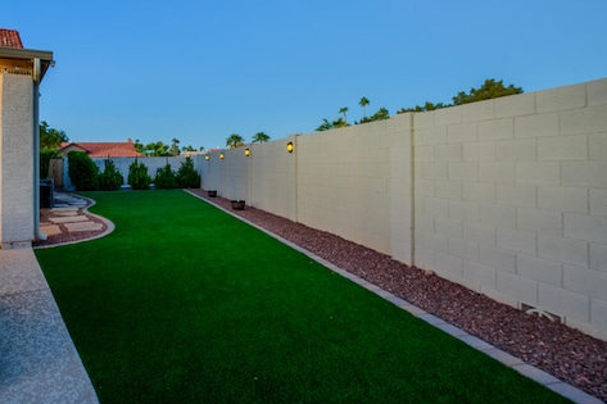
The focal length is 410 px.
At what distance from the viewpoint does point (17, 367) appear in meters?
2.85

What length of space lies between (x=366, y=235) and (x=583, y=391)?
4.41 meters

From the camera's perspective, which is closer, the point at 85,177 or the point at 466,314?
the point at 466,314

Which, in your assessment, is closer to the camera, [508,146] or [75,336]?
[75,336]

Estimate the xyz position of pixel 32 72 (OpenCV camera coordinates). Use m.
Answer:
(-4.75, -2.27, 6.78)

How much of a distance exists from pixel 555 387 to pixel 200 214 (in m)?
9.92

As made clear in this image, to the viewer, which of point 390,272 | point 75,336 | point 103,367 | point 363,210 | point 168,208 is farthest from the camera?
point 168,208

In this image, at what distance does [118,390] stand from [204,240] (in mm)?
5329

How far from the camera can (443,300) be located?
15.1 ft

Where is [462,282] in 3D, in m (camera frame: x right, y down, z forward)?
(1.86, 0.95, 5.01)

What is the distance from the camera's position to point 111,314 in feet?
12.9

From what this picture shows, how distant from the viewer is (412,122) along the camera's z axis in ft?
19.0

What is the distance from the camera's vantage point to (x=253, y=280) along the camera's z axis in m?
5.24

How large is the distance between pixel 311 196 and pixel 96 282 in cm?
530

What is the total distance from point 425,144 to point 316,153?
375cm

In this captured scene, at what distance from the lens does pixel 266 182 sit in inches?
481

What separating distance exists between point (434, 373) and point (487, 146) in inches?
104

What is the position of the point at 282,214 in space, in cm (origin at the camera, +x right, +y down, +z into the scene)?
(-58, 35, 1106)

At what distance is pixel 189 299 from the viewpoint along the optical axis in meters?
4.43

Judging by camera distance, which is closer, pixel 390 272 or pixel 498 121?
pixel 498 121

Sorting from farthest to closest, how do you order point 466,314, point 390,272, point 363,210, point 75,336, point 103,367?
point 363,210 → point 390,272 → point 466,314 → point 75,336 → point 103,367

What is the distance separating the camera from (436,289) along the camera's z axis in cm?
498

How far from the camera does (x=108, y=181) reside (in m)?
20.0
